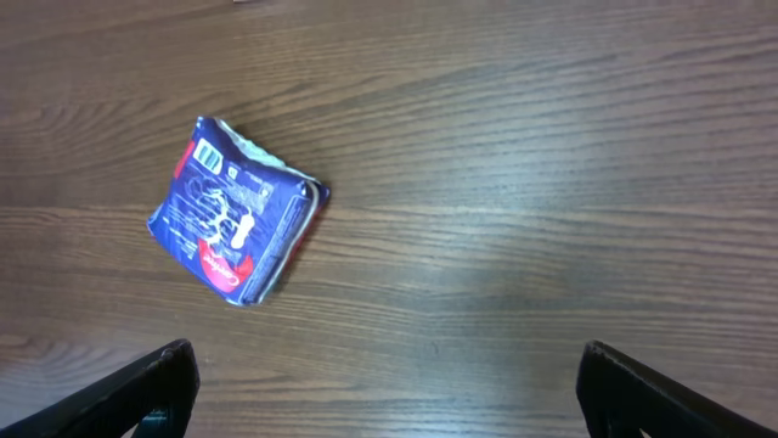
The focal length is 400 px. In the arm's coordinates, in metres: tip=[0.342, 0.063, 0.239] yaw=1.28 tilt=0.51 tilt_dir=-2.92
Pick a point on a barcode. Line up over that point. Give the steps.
Barcode: at (207, 153)
Spot straight below the gripper: (465, 261)
Error right in the image ≈ -0.215 m
Error up in the image ≈ 0.092 m
Image right, in the arm's axes = (cos(yaw), sin(yaw)) = (cos(1.28), sin(1.28)) = (0.287, 0.958)
Image up, in the arm's axes = (-sin(yaw), cos(yaw)) = (-0.958, 0.287)
Move = error right × image right + error up × image up = -0.215 × (0.287, 0.958) + 0.092 × (-0.958, 0.287) = (-0.150, -0.180) m
Target = tip + move = (0.342, 0.063) + (-0.150, -0.180) = (0.192, -0.117) m
Length of the move = √((-0.150)² + (-0.180)²) = 0.234 m
Lined up to begin with (within 0.02 m)? 0.234 ≥ 0.02, so no
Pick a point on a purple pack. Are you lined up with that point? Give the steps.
Purple pack: at (231, 219)
Spot straight below the gripper: (465, 261)
Error right in the image ≈ -0.191 m
Error up in the image ≈ 0.035 m
Image right, in the arm's axes = (cos(yaw), sin(yaw)) = (cos(1.28), sin(1.28)) = (0.287, 0.958)
Image up, in the arm's axes = (-sin(yaw), cos(yaw)) = (-0.958, 0.287)
Move = error right × image right + error up × image up = -0.191 × (0.287, 0.958) + 0.035 × (-0.958, 0.287) = (-0.088, -0.173) m
Target = tip + move = (0.342, 0.063) + (-0.088, -0.173) = (0.254, -0.110) m
Length of the move = √((-0.088)² + (-0.173)²) = 0.194 m
Lined up (within 0.02 m)? 0.194 ≥ 0.02, so no
